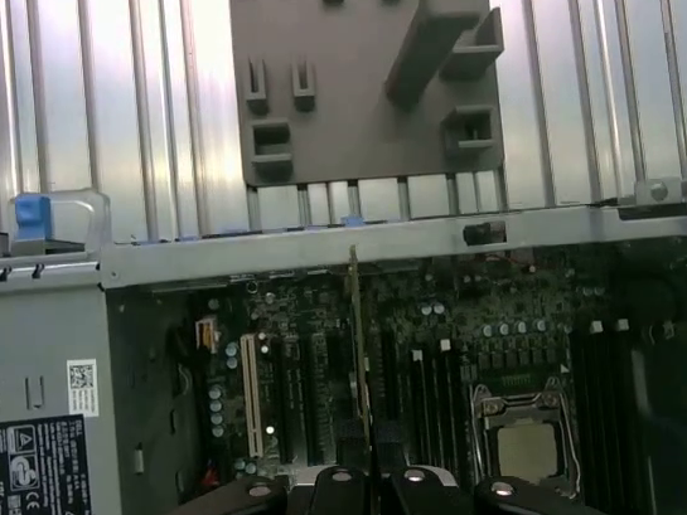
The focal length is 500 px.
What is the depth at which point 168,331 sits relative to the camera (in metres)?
0.31

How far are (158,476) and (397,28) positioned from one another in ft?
1.17

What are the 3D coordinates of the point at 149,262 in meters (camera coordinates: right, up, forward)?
(-0.085, -0.002, 0.218)

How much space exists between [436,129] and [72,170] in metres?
0.29

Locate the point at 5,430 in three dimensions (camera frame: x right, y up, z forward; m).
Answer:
(-0.149, -0.076, 0.216)

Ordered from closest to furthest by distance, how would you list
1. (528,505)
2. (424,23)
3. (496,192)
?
(528,505), (424,23), (496,192)

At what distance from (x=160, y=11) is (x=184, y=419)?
31.3 cm

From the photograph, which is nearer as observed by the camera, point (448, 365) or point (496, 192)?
point (448, 365)

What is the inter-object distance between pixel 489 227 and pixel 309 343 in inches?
7.28

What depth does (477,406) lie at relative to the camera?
375 millimetres

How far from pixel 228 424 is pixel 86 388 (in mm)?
159

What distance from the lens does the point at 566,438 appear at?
376 mm

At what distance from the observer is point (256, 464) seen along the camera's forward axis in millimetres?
362

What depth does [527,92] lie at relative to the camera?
407 millimetres

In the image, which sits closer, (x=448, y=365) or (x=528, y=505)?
(x=528, y=505)

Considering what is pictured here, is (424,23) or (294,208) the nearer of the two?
(424,23)

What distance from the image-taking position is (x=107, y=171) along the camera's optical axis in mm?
384

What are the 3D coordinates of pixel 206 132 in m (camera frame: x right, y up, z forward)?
(-0.108, 0.098, 0.390)

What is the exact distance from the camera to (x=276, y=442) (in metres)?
0.36

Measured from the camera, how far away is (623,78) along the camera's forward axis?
41.3 centimetres

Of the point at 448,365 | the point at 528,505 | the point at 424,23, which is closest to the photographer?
the point at 528,505

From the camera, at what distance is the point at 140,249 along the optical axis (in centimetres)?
21.8

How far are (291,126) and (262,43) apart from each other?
2.77 inches
